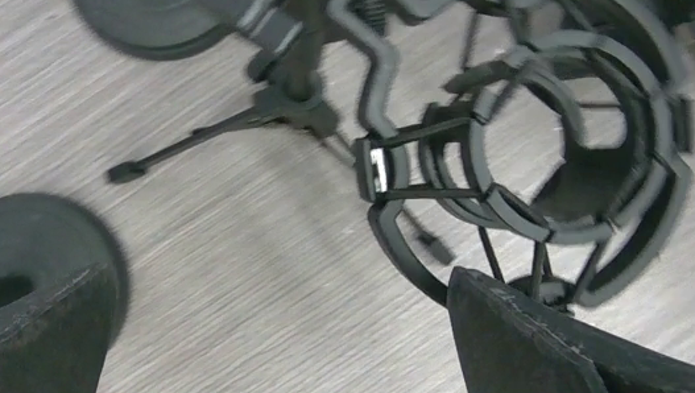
So how far is the surface at [327, 54] from the surface at [293, 376] (inches)? No need to be exact.
7 inches

Camera-wise, the surface at [513, 363] or the surface at [327, 54], which is closer?
the surface at [513, 363]

Tell me the distance from the camera to the surface at [293, 376]. [inches] No need to be exact.
12 inches

Let me know the depth of the surface at [240, 346]. [inches] No need to be exact.
12 inches

Give me the depth of the surface at [162, 182]. [inches] No need to be exact.
12 inches

